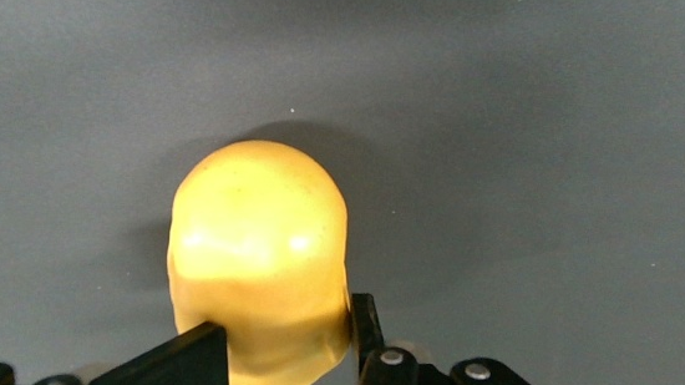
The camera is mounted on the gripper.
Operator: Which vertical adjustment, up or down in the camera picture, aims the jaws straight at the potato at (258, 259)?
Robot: Go up.
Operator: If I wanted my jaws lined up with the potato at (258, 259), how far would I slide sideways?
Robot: 6mm left, approximately.
